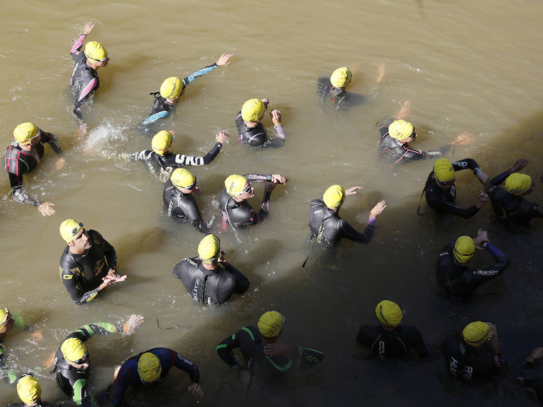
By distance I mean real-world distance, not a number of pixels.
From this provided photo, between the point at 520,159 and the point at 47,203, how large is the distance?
351 inches

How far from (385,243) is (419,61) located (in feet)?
17.2

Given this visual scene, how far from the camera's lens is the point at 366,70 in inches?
433

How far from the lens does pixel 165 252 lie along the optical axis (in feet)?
26.4

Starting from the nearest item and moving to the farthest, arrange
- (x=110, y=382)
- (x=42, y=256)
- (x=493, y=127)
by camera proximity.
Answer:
(x=110, y=382)
(x=42, y=256)
(x=493, y=127)

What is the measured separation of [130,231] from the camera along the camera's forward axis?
8300 mm

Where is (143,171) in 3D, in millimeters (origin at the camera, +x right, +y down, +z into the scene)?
(-2490, -627, 9058)

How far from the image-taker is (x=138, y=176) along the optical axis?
9.00 m

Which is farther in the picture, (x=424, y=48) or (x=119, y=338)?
(x=424, y=48)

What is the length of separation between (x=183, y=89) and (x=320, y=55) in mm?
3470

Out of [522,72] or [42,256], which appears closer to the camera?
[42,256]

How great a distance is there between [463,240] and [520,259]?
6.27ft

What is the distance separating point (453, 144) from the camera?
974cm

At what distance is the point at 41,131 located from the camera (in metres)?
8.66

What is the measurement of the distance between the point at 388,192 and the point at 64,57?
26.0ft

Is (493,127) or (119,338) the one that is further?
(493,127)

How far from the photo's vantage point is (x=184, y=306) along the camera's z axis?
7.41 metres

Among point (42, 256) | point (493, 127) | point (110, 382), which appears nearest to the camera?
point (110, 382)

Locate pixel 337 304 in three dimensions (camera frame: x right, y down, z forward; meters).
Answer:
(1.08, 1.64, 7.61)

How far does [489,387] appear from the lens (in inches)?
269

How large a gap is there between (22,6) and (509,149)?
1214 cm

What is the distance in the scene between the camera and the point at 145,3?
12188 mm

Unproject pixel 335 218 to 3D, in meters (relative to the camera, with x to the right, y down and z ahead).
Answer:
(1.05, 0.24, 7.64)
